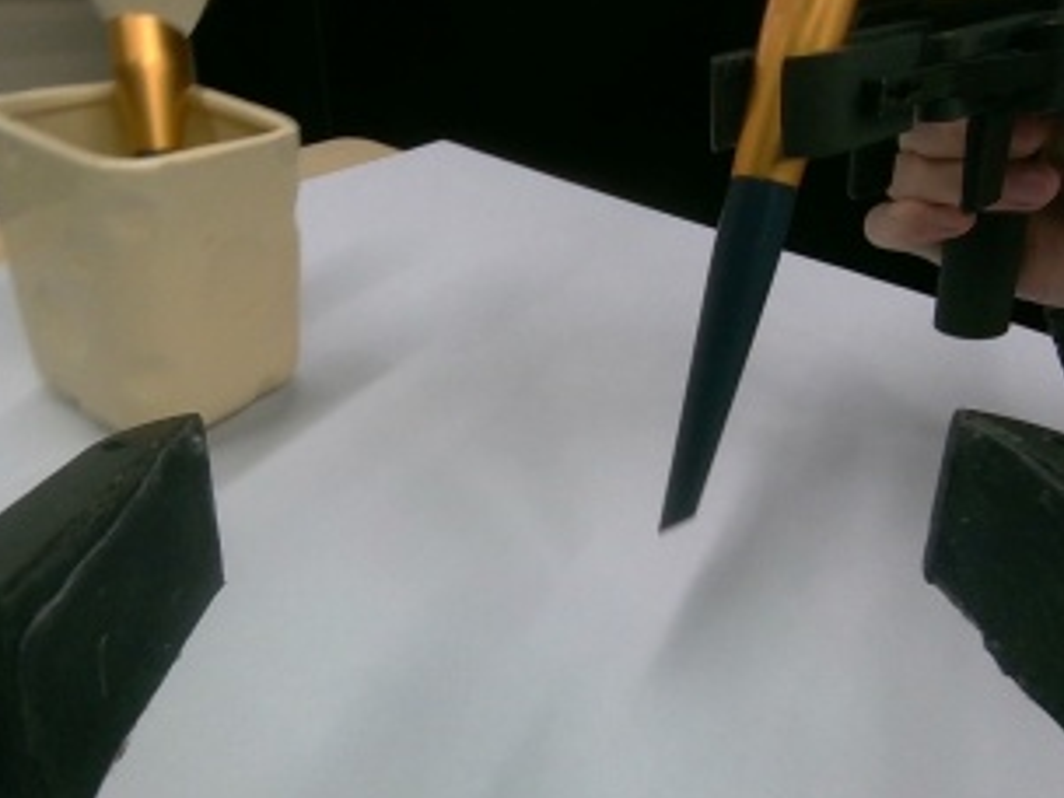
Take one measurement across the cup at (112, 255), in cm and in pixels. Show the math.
Actual size ≈ 9.7 cm
Edges: (8, 263), (298, 241)
Apparent size = √((298 - 8)² + (263 - 241)²) = 291 px
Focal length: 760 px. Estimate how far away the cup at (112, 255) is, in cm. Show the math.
Depth = focal length · actual size / apparent size = 760 · 9.7 / 291 = 25.3 cm
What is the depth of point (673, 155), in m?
0.90
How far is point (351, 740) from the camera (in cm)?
19.8
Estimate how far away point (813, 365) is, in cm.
40.7
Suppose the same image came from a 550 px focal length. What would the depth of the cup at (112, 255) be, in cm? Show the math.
Depth = focal length · actual size / apparent size = 550 · 9.7 / 291 = 18.3 cm
